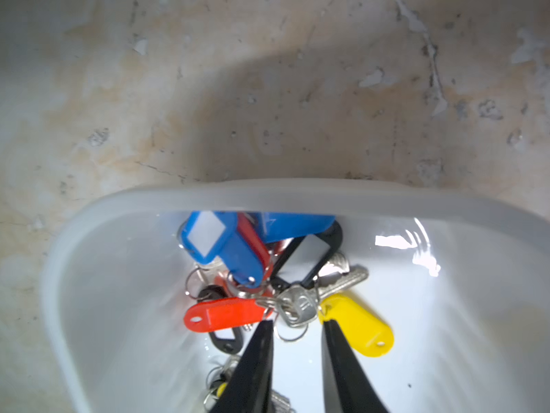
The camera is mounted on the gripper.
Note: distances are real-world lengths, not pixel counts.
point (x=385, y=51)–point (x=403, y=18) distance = 12 millimeters
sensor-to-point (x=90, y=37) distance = 118 millimeters
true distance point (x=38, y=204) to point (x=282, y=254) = 160 millimeters
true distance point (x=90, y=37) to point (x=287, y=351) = 194 millimeters
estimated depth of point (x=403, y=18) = 89 millimeters
